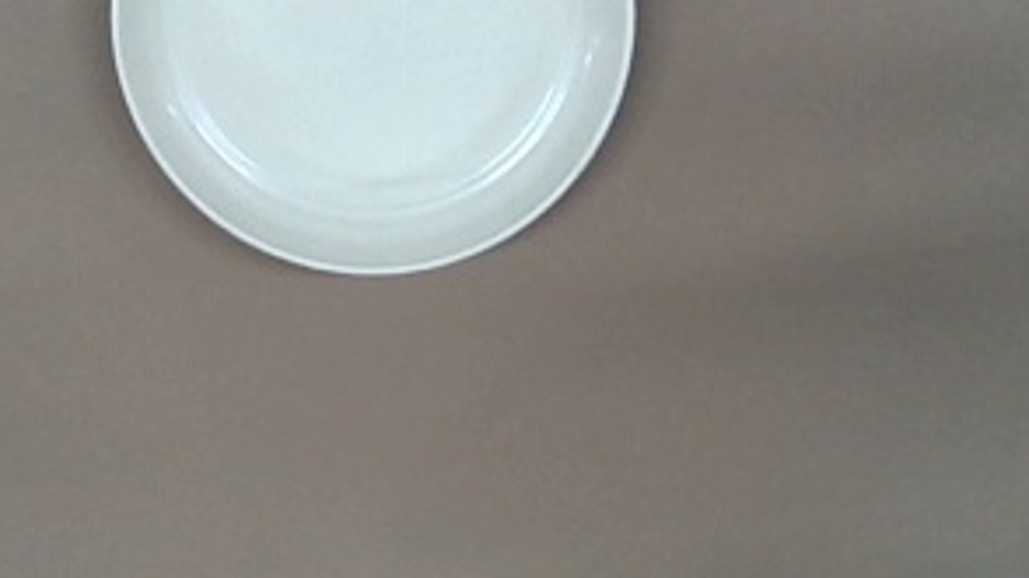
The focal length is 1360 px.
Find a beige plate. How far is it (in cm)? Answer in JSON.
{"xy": [372, 15], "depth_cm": 53.2}
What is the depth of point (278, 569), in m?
0.601
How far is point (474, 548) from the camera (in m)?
0.598
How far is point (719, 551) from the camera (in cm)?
59.7
